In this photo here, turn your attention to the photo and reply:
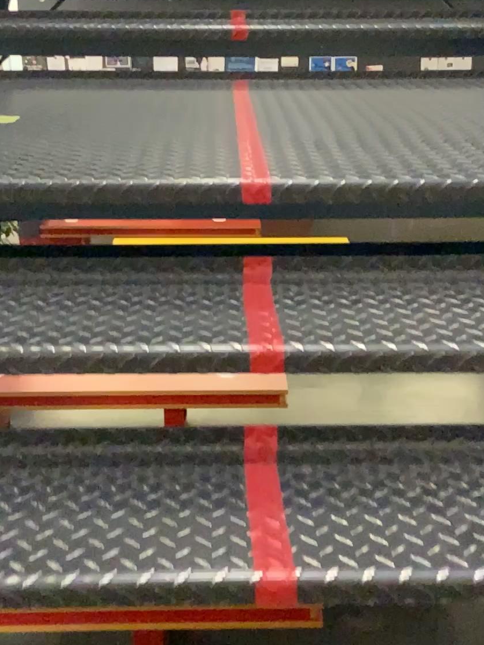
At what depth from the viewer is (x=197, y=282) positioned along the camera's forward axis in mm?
1508

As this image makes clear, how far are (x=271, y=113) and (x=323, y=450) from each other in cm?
105

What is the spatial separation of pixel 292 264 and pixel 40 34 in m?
1.76

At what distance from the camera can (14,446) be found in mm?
1334

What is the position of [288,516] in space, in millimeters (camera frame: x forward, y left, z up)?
(1213, -61, -254)

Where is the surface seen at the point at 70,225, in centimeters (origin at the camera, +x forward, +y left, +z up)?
(157, 29, 17)

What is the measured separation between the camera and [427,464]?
1313 mm

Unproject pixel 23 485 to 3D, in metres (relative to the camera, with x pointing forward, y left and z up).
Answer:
(1.27, 0.30, -0.22)

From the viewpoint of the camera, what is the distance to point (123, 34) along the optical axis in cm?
290

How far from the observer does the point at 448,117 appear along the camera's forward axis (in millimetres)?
2105

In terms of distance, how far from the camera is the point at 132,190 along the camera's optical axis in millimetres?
1553

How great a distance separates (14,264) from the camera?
5.13ft

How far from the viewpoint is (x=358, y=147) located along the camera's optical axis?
1.82 metres

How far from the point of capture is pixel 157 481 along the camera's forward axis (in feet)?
4.20
